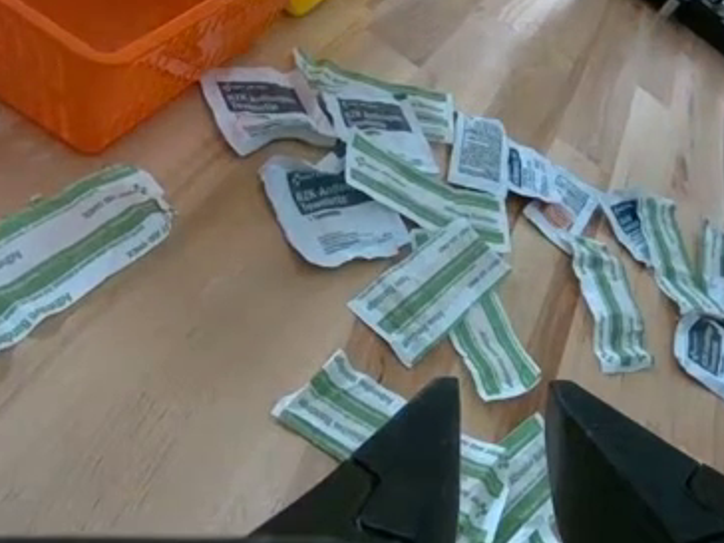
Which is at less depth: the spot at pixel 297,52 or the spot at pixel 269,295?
The spot at pixel 269,295
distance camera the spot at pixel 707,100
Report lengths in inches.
21.8 inches
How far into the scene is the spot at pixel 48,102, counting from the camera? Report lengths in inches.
9.1 inches
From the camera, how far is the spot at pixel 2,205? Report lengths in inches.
8.9 inches
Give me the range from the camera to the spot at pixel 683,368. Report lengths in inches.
12.3 inches
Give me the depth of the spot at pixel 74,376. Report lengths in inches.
7.9 inches
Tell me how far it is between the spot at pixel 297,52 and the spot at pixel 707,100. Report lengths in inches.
16.0 inches
